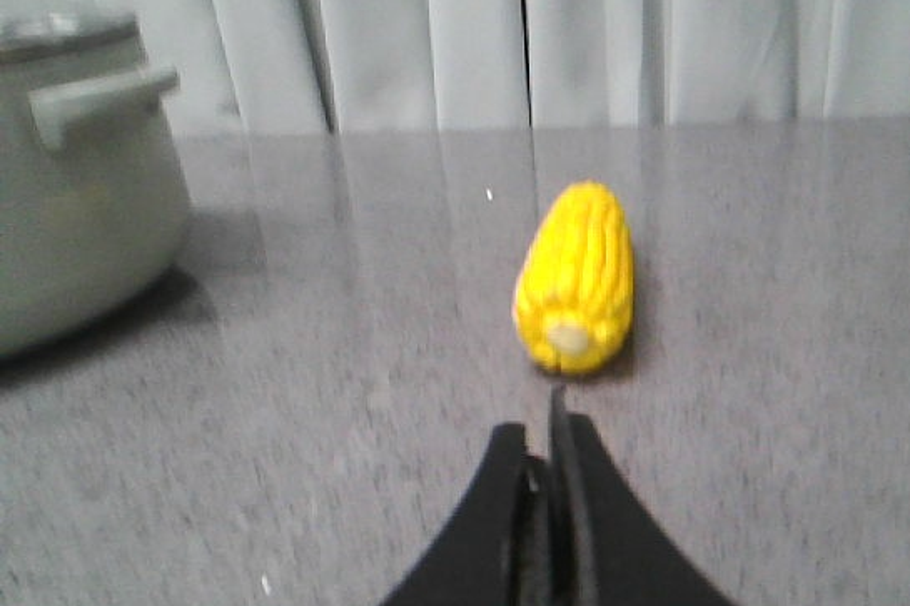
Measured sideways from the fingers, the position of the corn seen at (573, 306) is 0.014 meters right.
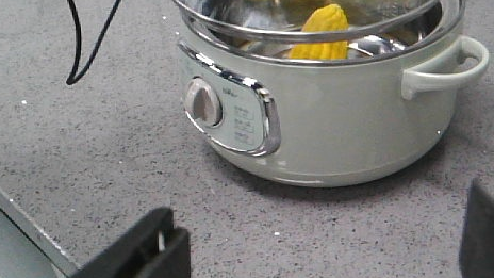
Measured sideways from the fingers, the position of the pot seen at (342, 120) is 0.017 meters right.
